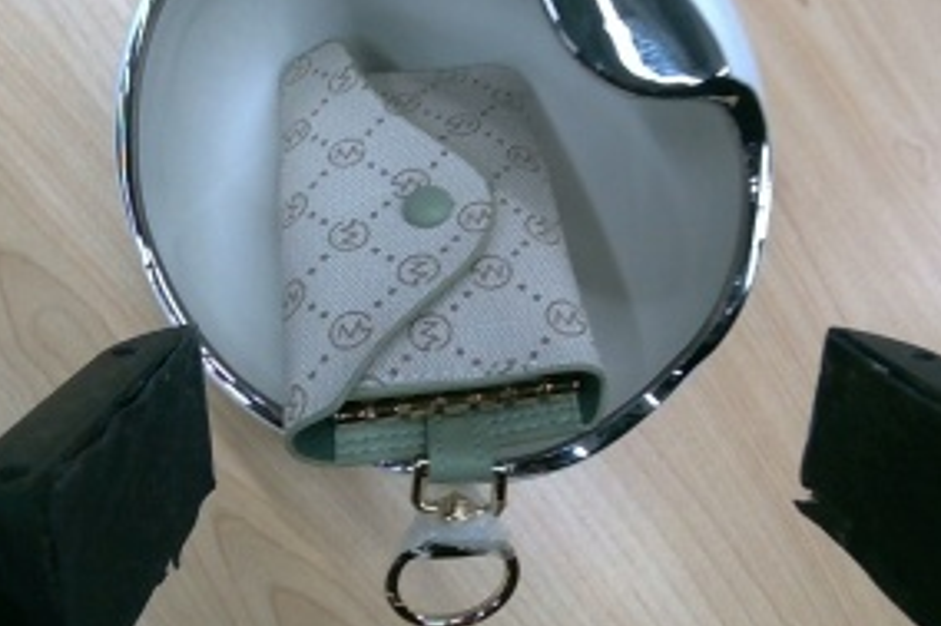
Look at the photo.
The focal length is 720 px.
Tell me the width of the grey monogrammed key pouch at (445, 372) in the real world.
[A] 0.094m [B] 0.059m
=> B
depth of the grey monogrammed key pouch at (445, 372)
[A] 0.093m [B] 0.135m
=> B
